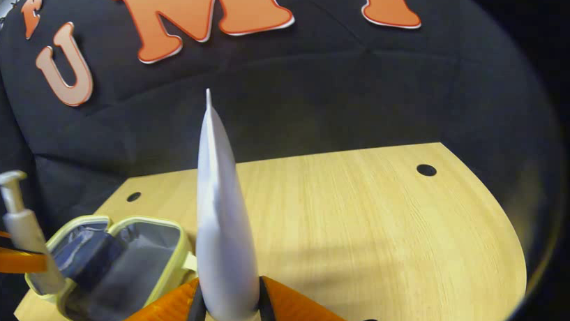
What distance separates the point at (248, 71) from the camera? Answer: Approx. 0.467 metres.
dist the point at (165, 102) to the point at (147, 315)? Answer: Approx. 0.558 metres.
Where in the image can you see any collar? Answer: I can't tell, because I don't see any collar.
